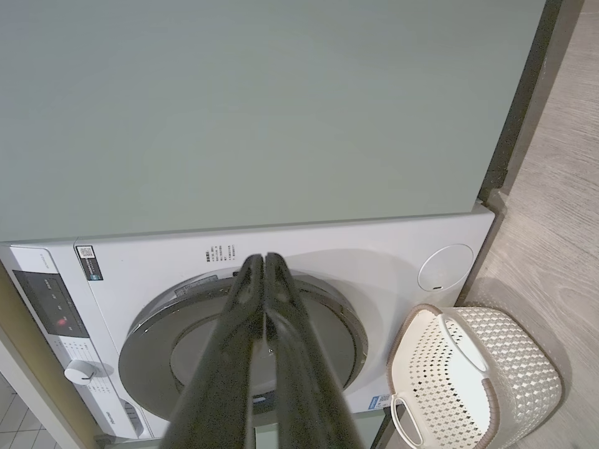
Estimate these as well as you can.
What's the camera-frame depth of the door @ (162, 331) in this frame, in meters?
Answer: 0.492 metres
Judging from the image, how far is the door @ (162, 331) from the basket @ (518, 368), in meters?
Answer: 0.554 metres
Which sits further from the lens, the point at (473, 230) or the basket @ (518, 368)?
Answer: The point at (473, 230)
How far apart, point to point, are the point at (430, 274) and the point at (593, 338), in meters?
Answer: 0.235 metres
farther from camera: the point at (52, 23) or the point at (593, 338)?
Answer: The point at (593, 338)
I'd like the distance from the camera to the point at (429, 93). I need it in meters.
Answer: 0.421 metres
